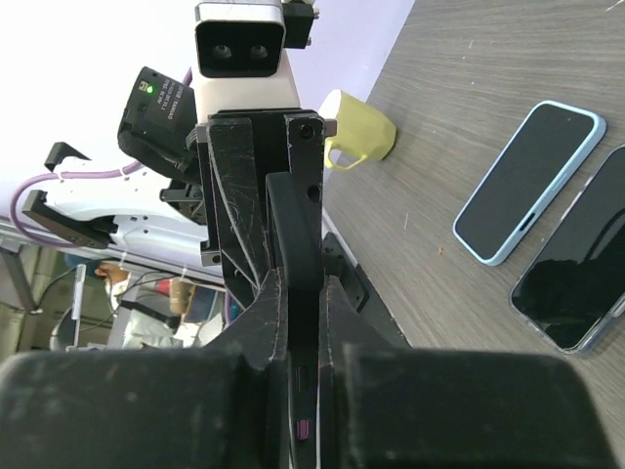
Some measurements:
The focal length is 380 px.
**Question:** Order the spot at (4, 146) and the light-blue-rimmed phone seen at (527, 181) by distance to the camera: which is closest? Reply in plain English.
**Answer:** The nearer one is the light-blue-rimmed phone seen at (527, 181).

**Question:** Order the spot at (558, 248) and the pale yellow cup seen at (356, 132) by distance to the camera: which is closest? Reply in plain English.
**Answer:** The nearer one is the spot at (558, 248).

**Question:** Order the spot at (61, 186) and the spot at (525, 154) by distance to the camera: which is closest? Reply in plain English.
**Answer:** The nearer one is the spot at (525, 154).

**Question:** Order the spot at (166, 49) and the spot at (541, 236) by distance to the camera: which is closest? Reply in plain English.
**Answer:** The nearer one is the spot at (541, 236).

